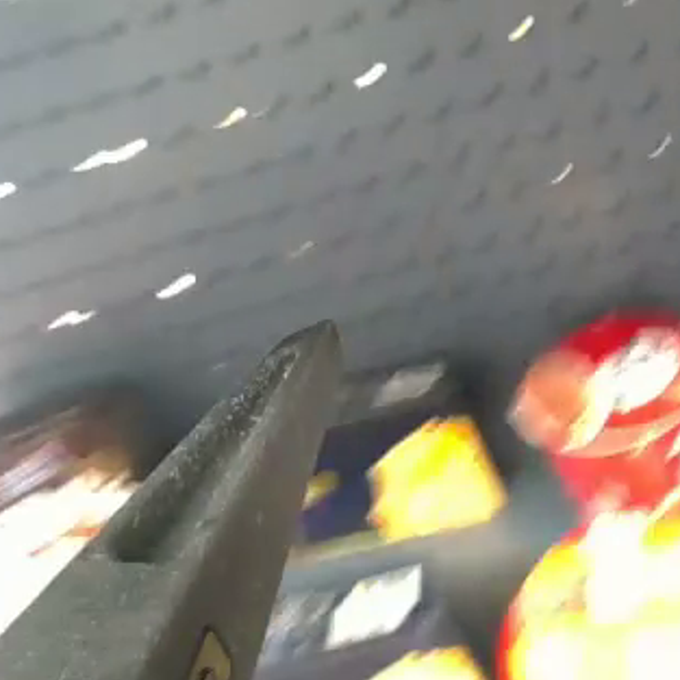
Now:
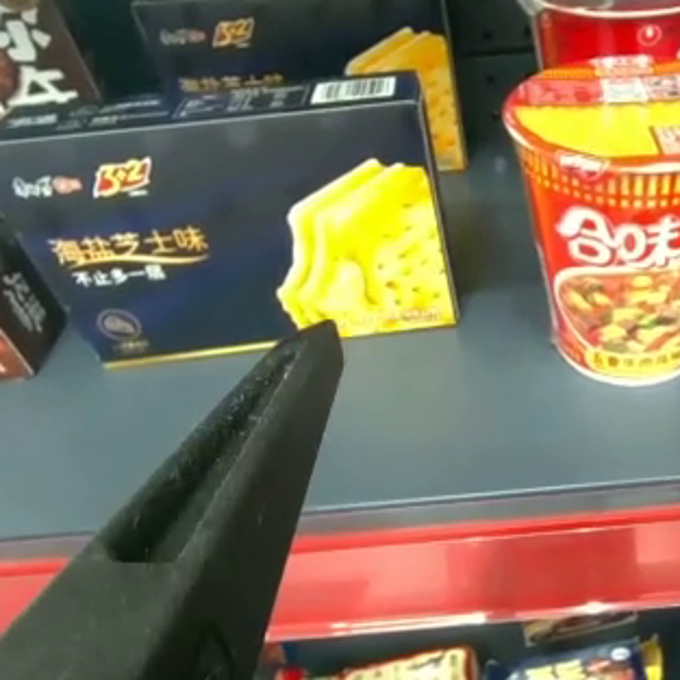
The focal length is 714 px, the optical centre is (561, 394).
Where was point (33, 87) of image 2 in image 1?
hidden
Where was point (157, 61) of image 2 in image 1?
hidden
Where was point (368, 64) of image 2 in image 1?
[400, 450]
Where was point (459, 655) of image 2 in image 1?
out of view
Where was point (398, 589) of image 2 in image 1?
out of view
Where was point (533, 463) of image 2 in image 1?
out of view
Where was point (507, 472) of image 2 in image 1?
out of view
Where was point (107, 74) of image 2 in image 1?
hidden
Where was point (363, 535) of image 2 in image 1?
out of view
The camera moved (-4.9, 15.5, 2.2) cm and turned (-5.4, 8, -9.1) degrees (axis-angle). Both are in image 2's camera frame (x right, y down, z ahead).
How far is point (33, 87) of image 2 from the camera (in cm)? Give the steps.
Same point in image 1: hidden, so can't triangulate
Depth by eye ≈ 36.6 cm
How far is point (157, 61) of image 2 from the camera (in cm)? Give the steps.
Same point in image 1: hidden, so can't triangulate
Depth by eye ≈ 37.3 cm
